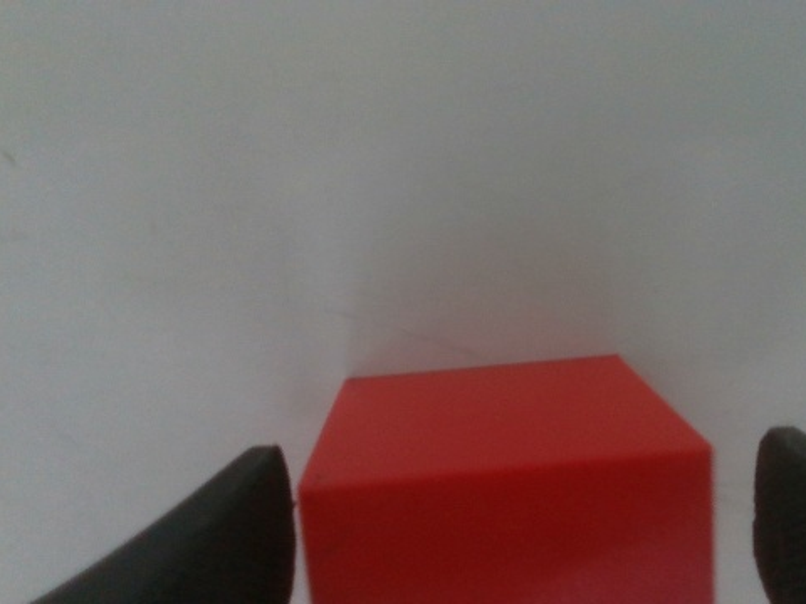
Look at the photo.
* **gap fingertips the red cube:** 2 cm
